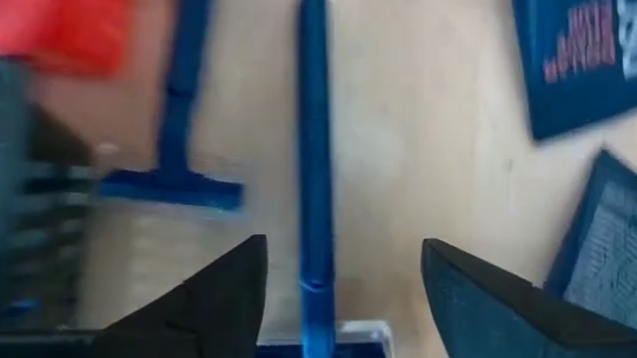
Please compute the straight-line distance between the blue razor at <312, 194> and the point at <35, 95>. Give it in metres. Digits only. 0.087
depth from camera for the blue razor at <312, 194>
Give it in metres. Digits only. 0.109
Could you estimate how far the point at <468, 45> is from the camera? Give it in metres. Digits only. 0.120
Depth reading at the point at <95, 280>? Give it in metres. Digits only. 0.108
